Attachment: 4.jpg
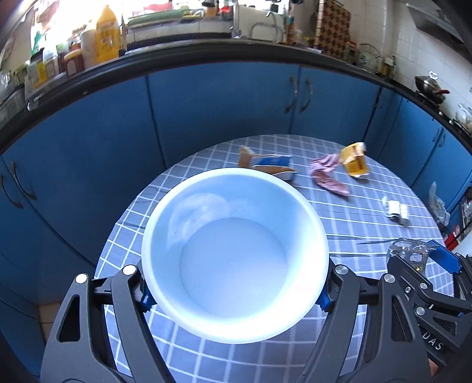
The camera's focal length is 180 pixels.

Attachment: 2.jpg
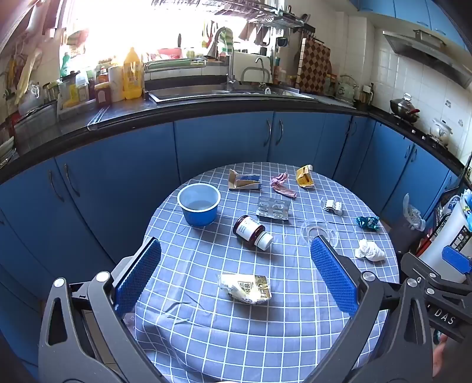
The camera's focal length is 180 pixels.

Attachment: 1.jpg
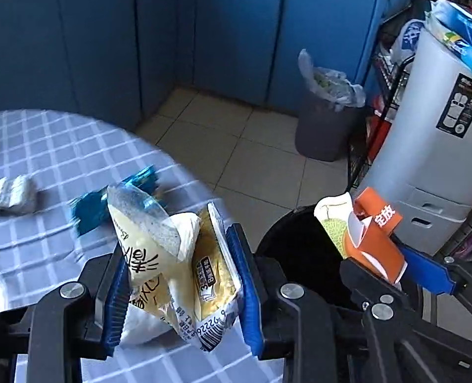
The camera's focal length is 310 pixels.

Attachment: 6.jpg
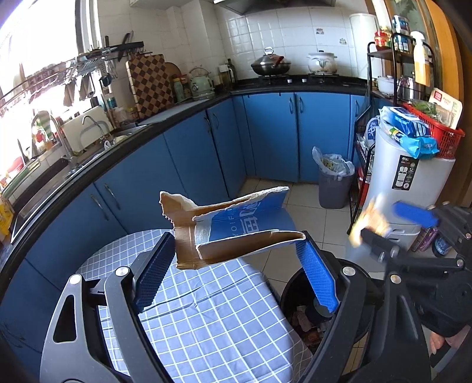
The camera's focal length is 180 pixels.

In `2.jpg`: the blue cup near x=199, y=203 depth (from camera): 0.400 m.
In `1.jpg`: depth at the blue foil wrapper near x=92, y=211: 0.214 m.
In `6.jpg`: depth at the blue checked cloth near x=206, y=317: 0.252 m.
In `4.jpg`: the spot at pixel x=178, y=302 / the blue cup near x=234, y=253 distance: 0.048 m.
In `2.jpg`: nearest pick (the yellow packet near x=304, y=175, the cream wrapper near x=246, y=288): The cream wrapper.
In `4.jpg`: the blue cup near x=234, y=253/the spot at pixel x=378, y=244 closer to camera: The blue cup near x=234, y=253.
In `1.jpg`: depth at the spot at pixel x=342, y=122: 1.112 m.
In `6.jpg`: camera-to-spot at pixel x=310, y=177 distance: 1.370 m.
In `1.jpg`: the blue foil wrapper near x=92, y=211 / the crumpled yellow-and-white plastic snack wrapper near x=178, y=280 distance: 0.148 m.
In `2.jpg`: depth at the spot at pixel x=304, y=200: 0.448 m.
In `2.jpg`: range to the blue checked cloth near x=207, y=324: 0.211 m.
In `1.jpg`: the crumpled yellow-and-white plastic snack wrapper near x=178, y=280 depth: 0.096 m.
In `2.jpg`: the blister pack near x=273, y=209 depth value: 0.406 m.
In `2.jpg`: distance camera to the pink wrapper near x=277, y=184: 0.472 m.
